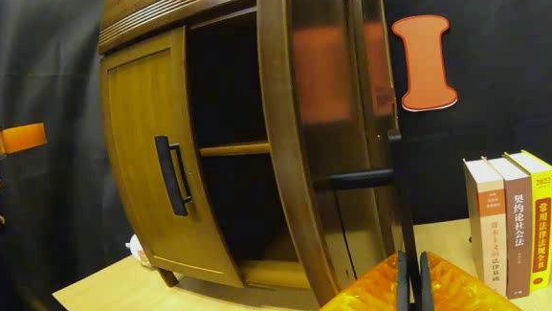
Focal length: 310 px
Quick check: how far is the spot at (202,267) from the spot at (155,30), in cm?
51.1 centimetres
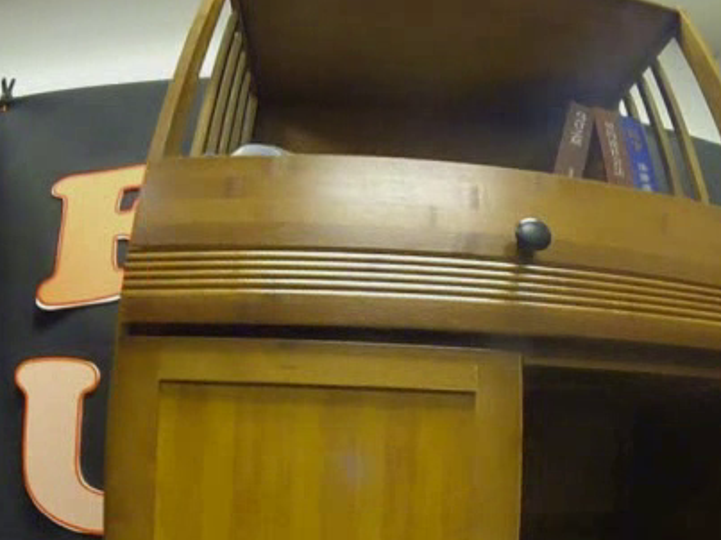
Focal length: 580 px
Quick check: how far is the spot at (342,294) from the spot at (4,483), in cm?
80.4 centimetres
